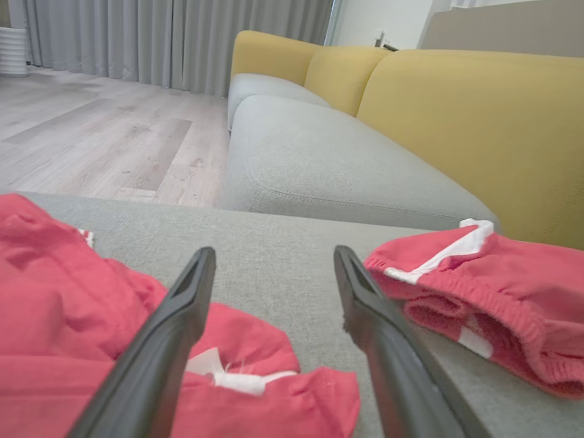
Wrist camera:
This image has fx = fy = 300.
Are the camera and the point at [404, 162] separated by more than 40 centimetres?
Yes
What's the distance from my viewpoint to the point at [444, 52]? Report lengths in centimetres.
106.6 centimetres
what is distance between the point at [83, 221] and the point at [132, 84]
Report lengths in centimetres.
328.3 centimetres
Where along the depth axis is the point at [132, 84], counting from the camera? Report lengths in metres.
2.893 metres
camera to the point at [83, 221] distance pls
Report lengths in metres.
0.247 metres
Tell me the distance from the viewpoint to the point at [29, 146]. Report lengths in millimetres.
1175 millimetres
